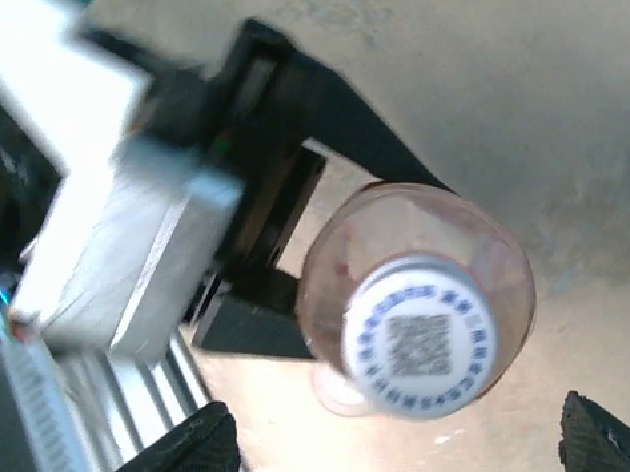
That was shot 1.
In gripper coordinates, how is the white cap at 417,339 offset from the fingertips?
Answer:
right: 0.1 in; up: 0.5 in; forward: 0.4 in
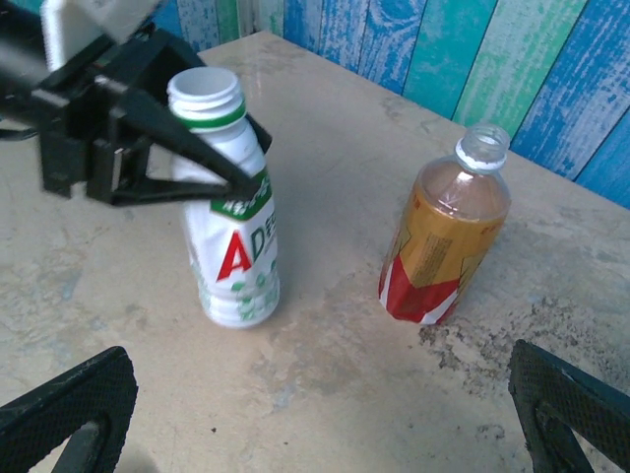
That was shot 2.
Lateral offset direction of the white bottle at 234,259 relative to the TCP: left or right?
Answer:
left
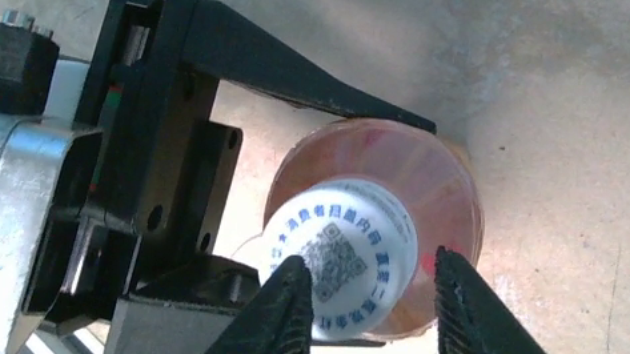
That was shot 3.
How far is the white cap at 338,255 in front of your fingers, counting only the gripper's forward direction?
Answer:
0.2 in
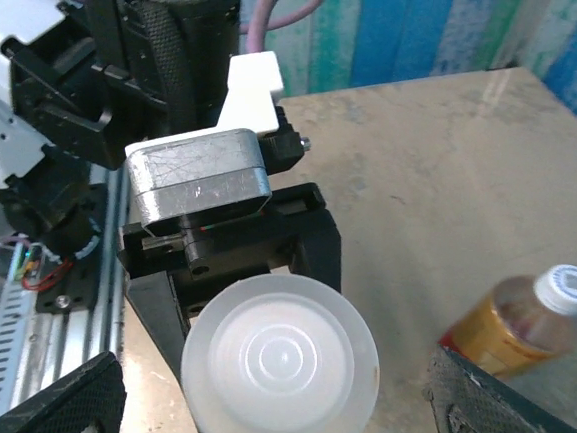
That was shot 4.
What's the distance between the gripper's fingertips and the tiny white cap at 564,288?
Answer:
9.7 in
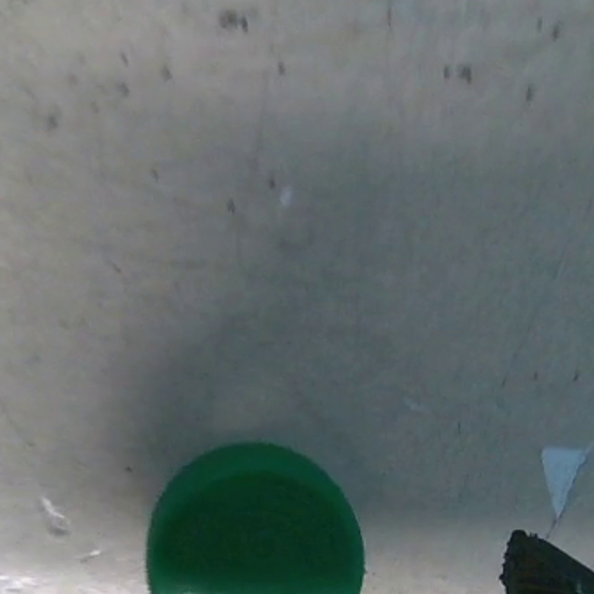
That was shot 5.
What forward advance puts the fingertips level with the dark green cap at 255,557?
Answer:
0.8 in
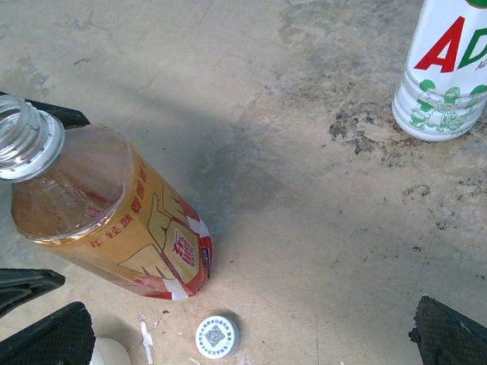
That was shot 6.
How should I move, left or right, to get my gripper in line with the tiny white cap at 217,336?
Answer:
left
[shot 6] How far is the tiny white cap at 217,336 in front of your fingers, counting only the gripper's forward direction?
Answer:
3.9 in
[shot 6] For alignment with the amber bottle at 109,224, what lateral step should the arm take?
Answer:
left: 2.5 in
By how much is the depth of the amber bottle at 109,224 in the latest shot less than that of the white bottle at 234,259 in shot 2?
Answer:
4.1 in
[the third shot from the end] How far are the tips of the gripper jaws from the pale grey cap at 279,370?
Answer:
0.6 in
